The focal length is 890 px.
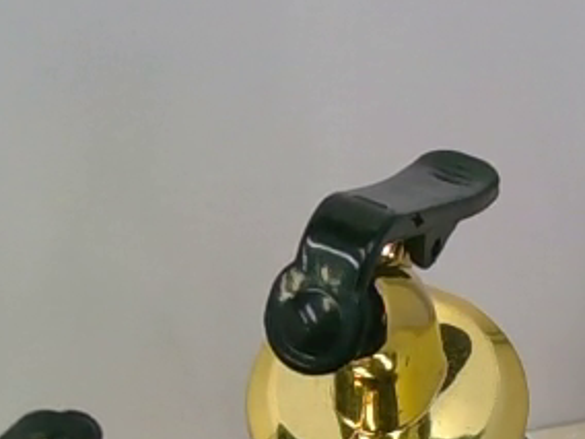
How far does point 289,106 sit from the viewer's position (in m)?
0.354

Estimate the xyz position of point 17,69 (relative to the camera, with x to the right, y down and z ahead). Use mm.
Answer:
(-95, -52, 337)

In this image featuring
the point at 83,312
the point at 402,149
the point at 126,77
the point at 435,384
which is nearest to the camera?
the point at 435,384

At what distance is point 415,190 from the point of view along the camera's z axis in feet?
0.332

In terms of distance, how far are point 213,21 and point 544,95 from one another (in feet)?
0.438

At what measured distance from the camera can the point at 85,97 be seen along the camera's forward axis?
346 mm

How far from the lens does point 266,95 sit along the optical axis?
351 millimetres

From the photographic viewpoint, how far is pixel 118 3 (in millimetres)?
321

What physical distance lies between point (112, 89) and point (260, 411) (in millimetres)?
252

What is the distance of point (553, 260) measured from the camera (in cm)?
42.6

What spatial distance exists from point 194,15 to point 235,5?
1.5cm

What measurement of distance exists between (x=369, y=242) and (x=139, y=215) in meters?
0.306

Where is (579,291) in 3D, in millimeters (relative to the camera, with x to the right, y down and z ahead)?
(148, 37, 444)

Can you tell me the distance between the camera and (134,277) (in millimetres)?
413

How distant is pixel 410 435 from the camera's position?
10.5cm

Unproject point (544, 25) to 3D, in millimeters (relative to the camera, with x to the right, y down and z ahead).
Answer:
(95, -73, 335)

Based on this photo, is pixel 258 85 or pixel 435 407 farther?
pixel 258 85

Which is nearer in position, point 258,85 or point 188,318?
point 258,85

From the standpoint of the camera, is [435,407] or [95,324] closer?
[435,407]

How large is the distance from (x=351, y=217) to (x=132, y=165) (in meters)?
0.286

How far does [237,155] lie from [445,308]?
0.854 ft

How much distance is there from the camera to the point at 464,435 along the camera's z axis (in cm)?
10.7

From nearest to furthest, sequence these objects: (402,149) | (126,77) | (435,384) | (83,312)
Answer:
(435,384) < (126,77) < (402,149) < (83,312)
